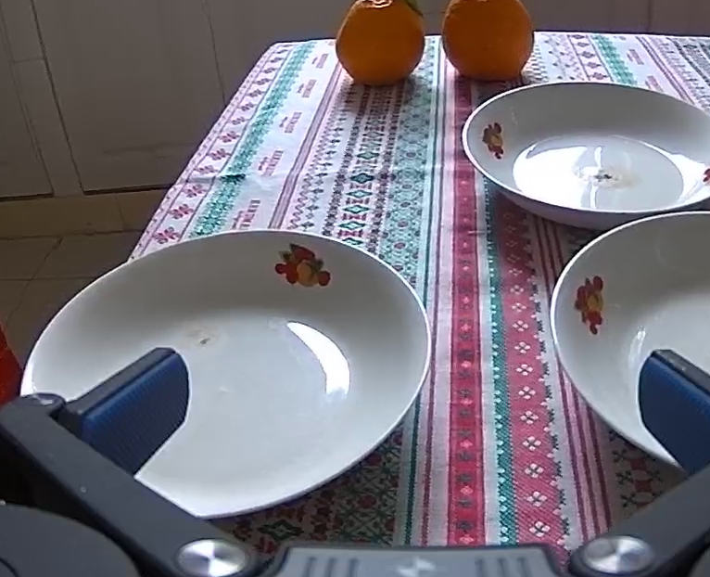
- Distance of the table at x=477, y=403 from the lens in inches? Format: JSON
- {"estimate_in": 11.7}
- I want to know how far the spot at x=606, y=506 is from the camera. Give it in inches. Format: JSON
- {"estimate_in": 9.5}
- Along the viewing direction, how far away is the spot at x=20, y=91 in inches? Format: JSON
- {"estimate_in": 51.2}
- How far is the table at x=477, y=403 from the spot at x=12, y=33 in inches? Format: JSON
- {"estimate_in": 51.9}
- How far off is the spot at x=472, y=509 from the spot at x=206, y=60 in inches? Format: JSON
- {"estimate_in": 46.1}
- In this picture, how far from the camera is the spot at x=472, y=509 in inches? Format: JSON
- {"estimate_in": 9.9}
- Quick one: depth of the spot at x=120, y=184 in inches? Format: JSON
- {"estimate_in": 56.2}
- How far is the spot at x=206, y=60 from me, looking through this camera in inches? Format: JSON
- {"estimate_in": 49.2}
